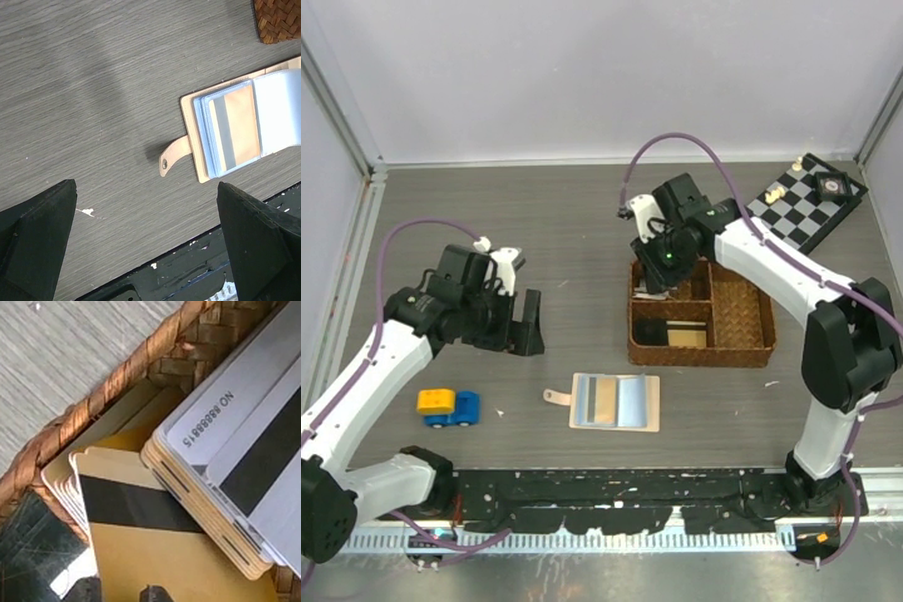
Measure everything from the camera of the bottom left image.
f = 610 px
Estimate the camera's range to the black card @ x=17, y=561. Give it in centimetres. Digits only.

25

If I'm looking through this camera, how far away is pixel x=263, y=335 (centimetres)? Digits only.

19

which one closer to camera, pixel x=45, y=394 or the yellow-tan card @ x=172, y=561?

yellow-tan card @ x=172, y=561

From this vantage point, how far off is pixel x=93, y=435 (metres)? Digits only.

0.18

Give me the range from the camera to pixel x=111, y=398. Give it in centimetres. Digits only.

17

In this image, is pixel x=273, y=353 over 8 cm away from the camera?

yes

